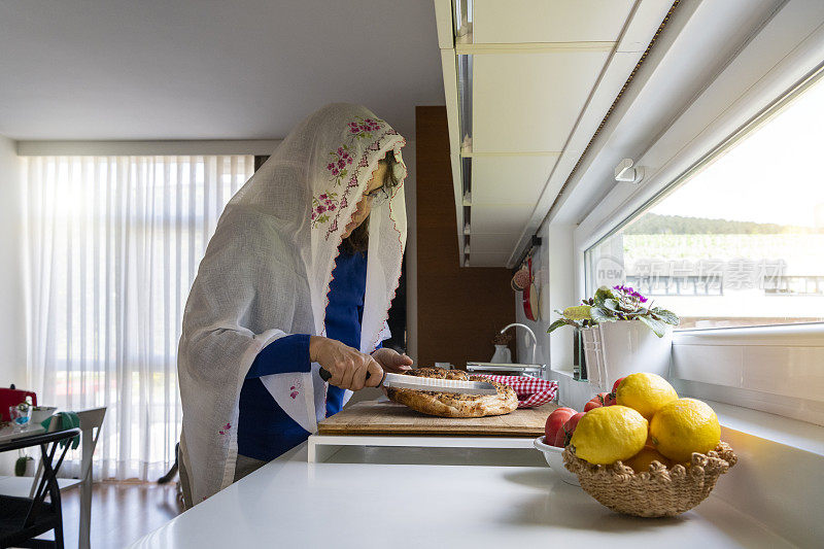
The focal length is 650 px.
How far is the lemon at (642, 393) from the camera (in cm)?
70.5
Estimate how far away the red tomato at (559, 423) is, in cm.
88.1
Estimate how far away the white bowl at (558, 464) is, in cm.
85.5
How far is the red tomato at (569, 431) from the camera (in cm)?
80.6
